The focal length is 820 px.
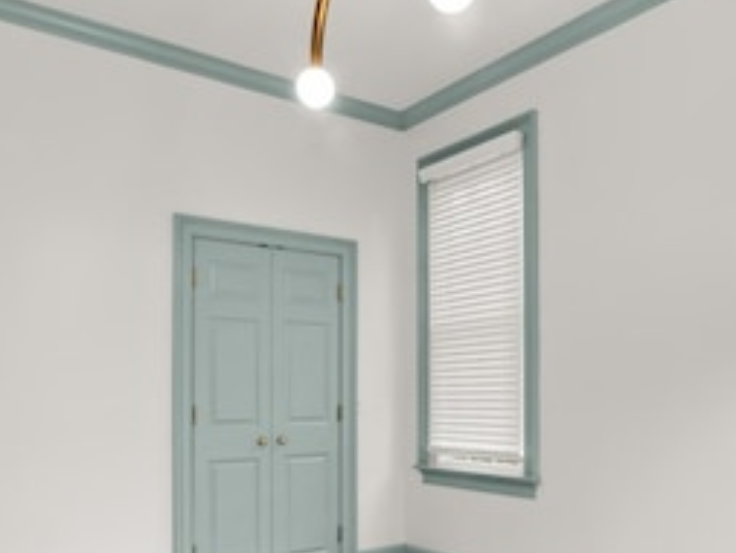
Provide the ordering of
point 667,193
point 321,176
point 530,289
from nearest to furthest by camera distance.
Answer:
point 667,193 → point 530,289 → point 321,176

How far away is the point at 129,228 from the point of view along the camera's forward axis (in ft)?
14.5

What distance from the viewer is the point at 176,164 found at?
15.1ft

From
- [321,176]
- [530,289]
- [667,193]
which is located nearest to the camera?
[667,193]

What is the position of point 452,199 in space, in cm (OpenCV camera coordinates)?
(54, -45, 509)

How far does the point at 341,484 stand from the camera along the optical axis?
5.00 meters

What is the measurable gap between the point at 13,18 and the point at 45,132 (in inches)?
20.6

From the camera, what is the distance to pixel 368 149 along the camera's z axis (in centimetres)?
535

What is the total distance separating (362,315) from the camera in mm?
5212

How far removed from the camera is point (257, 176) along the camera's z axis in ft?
16.1

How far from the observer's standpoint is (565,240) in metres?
4.16

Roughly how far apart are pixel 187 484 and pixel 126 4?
2.40 meters

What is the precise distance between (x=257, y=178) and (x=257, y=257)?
0.45 m

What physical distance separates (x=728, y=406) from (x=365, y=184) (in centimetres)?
279

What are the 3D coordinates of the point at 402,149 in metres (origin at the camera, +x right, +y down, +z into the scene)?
(0.25, -0.80, 5.50)

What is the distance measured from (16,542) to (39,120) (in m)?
2.01

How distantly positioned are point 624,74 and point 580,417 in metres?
1.66

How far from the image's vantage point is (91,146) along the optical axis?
172 inches

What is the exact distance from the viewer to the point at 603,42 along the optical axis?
404 cm

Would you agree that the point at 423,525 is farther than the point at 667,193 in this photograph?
Yes

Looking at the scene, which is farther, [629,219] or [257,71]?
[257,71]

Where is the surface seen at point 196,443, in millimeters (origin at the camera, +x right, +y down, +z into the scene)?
(-912, 924, 4497)
